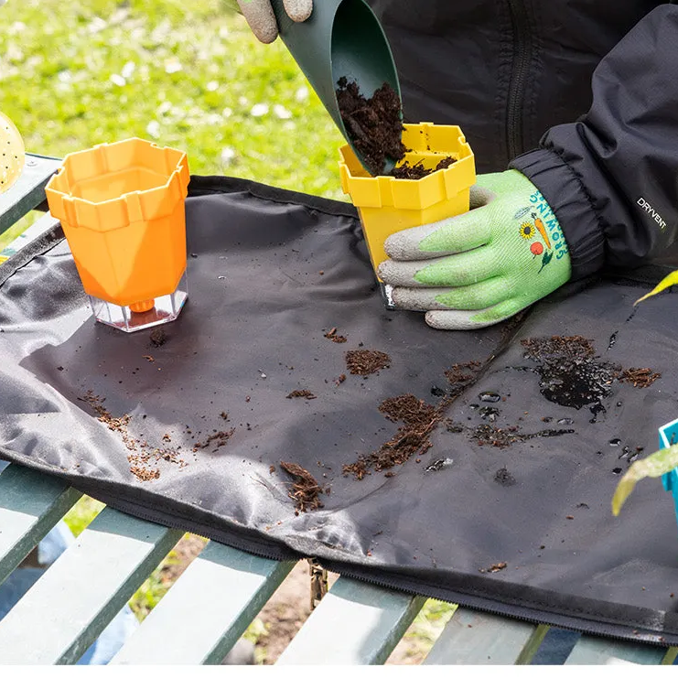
Give your best guess for how wide the green gardening glove at pixel (479,258) is. Use m.
around 0.077 m
